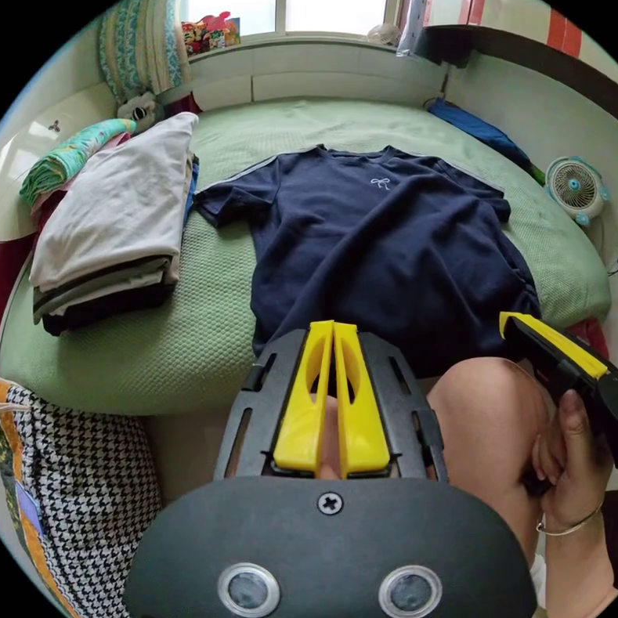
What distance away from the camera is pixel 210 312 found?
0.901ft

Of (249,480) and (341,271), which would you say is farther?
(341,271)

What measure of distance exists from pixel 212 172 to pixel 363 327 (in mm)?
489

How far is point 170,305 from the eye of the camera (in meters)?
0.285

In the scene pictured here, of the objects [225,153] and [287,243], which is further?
[225,153]

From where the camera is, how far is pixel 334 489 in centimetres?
4.4

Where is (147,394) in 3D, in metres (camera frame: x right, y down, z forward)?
(-0.228, 0.108, 0.246)

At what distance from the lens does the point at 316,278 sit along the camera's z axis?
243mm

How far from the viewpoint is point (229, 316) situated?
0.883 ft

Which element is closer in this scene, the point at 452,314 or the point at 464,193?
the point at 452,314

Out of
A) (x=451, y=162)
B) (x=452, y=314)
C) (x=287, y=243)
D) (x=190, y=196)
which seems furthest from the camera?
(x=451, y=162)

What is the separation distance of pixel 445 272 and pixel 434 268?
0.016 m

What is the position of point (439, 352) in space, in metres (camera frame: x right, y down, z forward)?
(0.170, 0.053, 0.249)

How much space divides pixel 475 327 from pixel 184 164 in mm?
498

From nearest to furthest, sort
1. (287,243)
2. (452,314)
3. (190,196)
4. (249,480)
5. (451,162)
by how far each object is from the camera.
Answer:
(249,480), (452,314), (287,243), (190,196), (451,162)

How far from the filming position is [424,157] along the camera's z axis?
0.418 m

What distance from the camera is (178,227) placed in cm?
26.3

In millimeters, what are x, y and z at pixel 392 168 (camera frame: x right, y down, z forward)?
(170, -312, 404)

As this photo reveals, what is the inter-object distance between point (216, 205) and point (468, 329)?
0.442 metres

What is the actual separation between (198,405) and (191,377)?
0.140ft

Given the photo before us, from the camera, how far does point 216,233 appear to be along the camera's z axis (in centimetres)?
33.7

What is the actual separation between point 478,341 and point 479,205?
292mm

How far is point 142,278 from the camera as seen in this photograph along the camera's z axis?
24.1 cm
